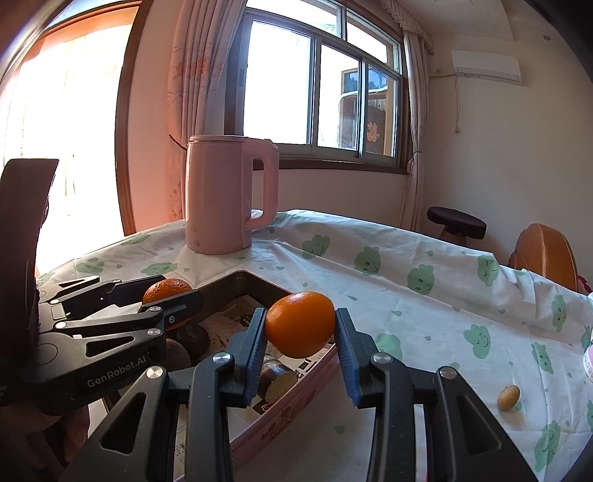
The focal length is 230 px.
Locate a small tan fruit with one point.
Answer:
(509,398)

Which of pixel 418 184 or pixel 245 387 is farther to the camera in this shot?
pixel 418 184

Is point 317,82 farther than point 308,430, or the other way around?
point 317,82

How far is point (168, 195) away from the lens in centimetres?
87.8

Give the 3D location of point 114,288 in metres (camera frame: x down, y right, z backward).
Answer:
(0.025, -0.139, -0.128)

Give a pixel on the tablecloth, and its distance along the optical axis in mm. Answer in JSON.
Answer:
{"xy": [426, 315], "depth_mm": 257}

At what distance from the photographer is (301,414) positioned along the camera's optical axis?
0.148m

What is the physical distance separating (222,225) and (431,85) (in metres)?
2.704

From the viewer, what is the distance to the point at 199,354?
7.31 inches

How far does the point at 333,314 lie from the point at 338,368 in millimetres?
110

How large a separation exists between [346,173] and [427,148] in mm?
1260

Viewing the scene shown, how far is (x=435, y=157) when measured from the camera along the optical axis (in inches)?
76.26

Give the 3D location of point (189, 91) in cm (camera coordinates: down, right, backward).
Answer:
(-69.1, -46.3, -69.0)

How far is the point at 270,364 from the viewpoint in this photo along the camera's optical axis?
15.1 centimetres

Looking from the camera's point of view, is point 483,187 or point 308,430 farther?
point 483,187

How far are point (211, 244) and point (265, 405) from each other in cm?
30.6

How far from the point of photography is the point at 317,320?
0.341ft

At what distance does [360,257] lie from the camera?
36.7cm

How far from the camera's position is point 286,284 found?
0.321 m
